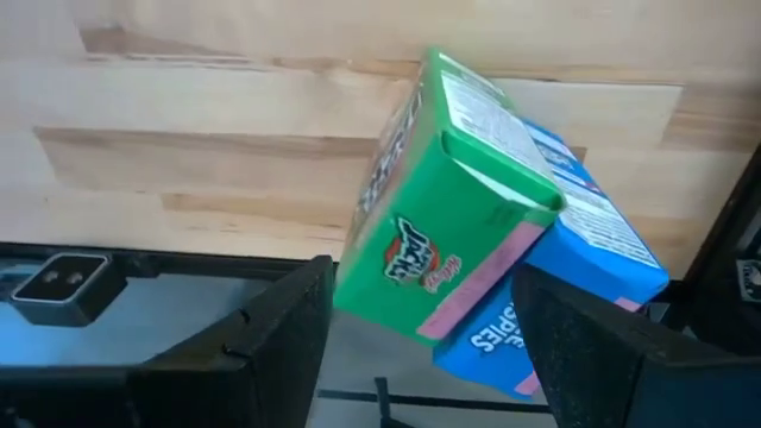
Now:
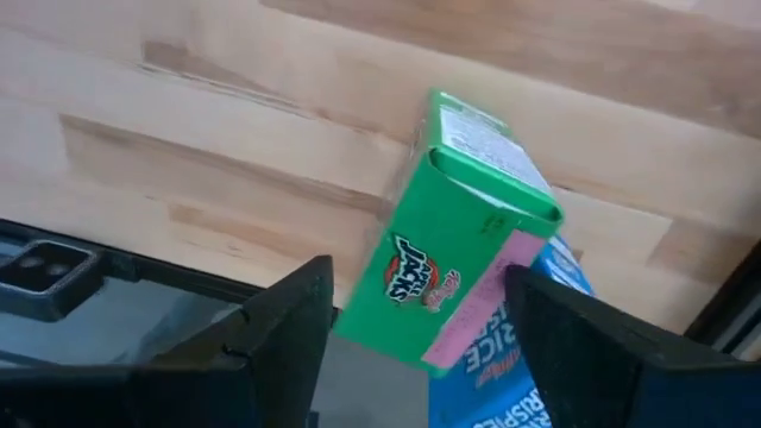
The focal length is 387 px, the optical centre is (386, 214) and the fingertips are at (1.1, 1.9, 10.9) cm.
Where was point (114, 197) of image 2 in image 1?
[108, 200]
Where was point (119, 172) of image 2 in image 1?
[104, 174]
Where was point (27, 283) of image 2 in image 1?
[52, 295]
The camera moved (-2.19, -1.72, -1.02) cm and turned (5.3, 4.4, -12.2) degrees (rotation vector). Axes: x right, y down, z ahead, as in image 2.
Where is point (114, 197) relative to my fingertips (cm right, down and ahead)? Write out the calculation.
In image 1: (108, 200)
Lens distortion: small
Without the rotation = (108, 200) rotated by (-5.3, -4.4, 12.2) degrees = (69, 171)
Parallax in x = 69 − 114 = -45 px
Pixels from centre = 69 − 386 = -317 px
Depth = (focal length × move right − pixels from centre × move ahead) / parallax = (387 × (-2.19) − (-317) × (-1.02)) / (-45) = (-847.53 − 323.34) / (-45) = -1170.87 / (-45) = 26.0 cm
Right of the camera ≈ -18.5 cm
Down from the camera ≈ -1.2 cm
From the fingertips = (right, down, depth) − fingertips = (-18.5, -1.2, 26.0) − (1.1, 1.9, 10.9) = (-19.6, -3.1, 15.1) cm
Is that point where the fingertips would close? no
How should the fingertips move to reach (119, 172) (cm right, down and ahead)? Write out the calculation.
In image 1: (104, 174)
Lens distortion: small
Without the rotation = (104, 174) rotated by (-5.3, -4.4, 12.2) degrees = (72, 144)
Parallax in x = 72 − 119 = -47 px
Pixels from centre = 72 − 386 = -314 px
Depth = (focal length × move right − pixels from centre × move ahead) / parallax = (387 × (-2.19) − (-314) × (-1.02)) / (-47) = (-847.53 − 320.28) / (-47) = -1167.81 / (-47) = 24.8 cm
Right of the camera ≈ -17.3 cm
Down from the camera ≈ -2.7 cm
From the fingertips = (right, down, depth) − fingertips = (-17.3, -2.7, 24.8) − (1.1, 1.9, 10.9) = (-18.4, -4.6, 13.9) cm
Is that point where the fingertips would close? no
